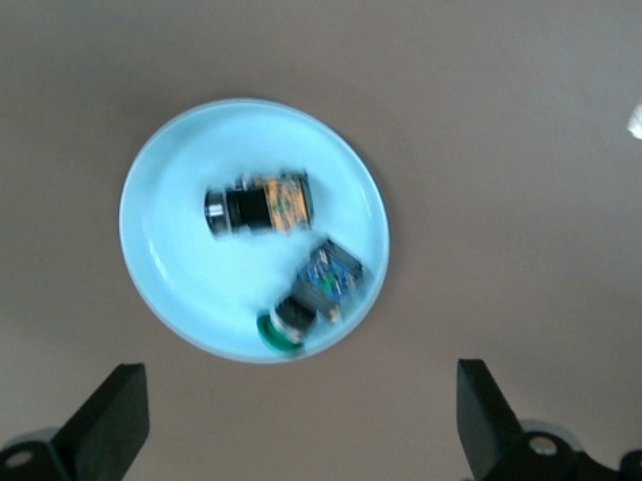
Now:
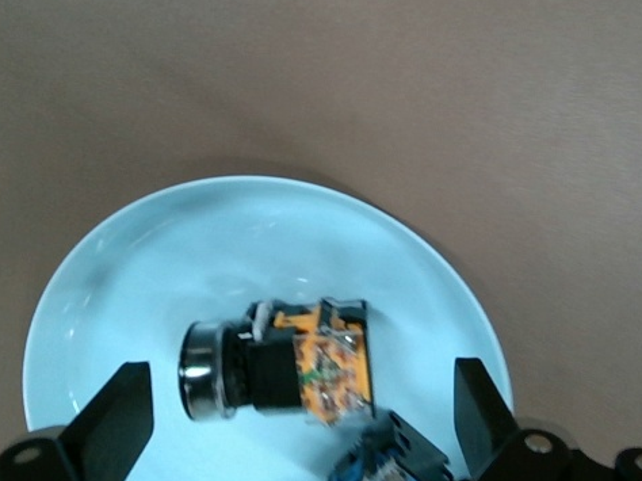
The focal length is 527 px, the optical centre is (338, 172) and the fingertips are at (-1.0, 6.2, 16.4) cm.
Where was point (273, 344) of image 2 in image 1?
[253, 192]
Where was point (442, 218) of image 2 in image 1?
[347, 122]
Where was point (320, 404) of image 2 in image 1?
[281, 223]
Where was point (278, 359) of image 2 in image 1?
[257, 200]
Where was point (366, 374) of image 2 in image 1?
[304, 205]
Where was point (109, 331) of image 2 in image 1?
[166, 195]
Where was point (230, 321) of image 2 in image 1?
[229, 183]
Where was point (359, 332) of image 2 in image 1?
[300, 183]
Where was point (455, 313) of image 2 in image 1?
[357, 178]
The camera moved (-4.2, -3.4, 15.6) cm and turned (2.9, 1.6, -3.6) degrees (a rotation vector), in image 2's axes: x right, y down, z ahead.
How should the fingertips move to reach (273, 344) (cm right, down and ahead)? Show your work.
Same point in image 1: (253, 192)
Lens distortion: small
With the camera's turn undone = (253, 192) rotated by (-2.9, -1.6, 3.6) degrees = (236, 213)
Parallax in y = 213 - 344 = -131 px
Pixels from centre = 213 - 172 = 41 px
Depth = (focal length * move down - pixels from centre * move ahead) / parallax = (527 * (-3.4) - 41 * 15.6) / (-131) = (-1791.8 - 639.6) / (-131) = -2431.4 / (-131) = 18.6 cm
Right of the camera = (x - centre x) * depth / focal length = (273 - 338) * 18.6 / 527 = -2.3 cm
Down from the camera = (y - centre y) * depth / focal length = (344 - 172) * 18.6 / 527 = 6.1 cm
From the fingertips = (right, down, depth) - fingertips = (-2.3, 6.1, 18.6) - (-1.0, 6.2, 16.4) = (-1.3, -0.1, 2.2) cm
If I closed now, would that point be between the fingertips? no
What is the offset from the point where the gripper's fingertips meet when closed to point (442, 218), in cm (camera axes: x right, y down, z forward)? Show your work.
Same point in image 1: (347, 122)
Lens distortion: small
With the camera's turn undone = (347, 122) rotated by (-2.9, -1.6, 3.6) degrees = (335, 149)
Parallax in x = 335 - 442 = -107 px
Pixels from centre = 335 - 338 = -3 px
Depth = (focal length * move right - pixels from centre * move ahead) / parallax = (527 * (-4.2) - (-3) * 15.6) / (-107) = (-2213.4 - (-46.8)) / (-107) = -2166.6 / (-107) = 20.2 cm
Right of the camera = (x - centre x) * depth / focal length = (442 - 338) * 20.2 / 527 = 4.0 cm
Down from the camera = (y - centre y) * depth / focal length = (218 - 172) * 20.2 / 527 = 1.8 cm
From the fingertips = (right, down, depth) - fingertips = (4.0, 1.8, 20.2) - (-1.0, 6.2, 16.4) = (5.0, -4.4, 3.8) cm
If I closed now, would that point be between the fingertips? no
